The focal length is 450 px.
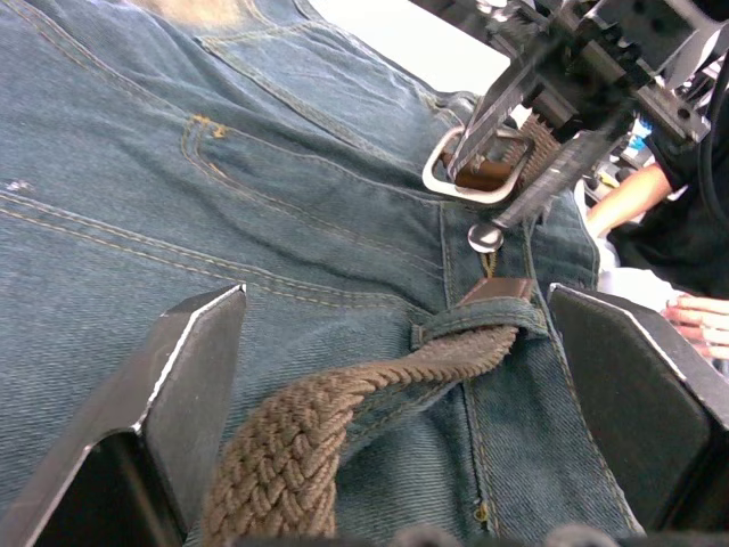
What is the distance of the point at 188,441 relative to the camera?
70 millimetres

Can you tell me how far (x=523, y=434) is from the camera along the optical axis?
0.500 ft

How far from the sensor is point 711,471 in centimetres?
6.0

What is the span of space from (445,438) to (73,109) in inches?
7.97

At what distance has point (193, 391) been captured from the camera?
0.072m

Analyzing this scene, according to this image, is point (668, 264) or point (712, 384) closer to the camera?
point (712, 384)

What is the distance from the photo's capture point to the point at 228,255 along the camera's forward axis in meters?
0.176

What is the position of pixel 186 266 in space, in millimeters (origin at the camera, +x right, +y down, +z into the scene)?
(-63, -3, 165)

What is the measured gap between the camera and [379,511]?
0.411ft

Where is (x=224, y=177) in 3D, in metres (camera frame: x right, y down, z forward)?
(-0.061, -0.044, 0.205)

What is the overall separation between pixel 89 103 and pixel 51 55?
0.104 feet

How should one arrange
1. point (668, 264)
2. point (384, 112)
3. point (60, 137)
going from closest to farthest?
1. point (60, 137)
2. point (384, 112)
3. point (668, 264)

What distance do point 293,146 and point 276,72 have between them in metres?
0.096

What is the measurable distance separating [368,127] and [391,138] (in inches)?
0.66

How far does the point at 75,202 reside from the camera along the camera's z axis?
0.164m

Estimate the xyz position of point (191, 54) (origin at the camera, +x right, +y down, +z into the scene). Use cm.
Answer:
(-9.8, -13.0, 26.4)

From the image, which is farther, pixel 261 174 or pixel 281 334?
pixel 261 174

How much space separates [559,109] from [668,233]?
96.2 cm

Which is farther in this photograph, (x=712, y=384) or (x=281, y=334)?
(x=281, y=334)

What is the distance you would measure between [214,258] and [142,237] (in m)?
0.026

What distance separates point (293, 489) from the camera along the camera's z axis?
0.275 feet

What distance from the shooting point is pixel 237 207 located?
195 mm

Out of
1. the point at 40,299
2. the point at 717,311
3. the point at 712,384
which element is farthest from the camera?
the point at 717,311
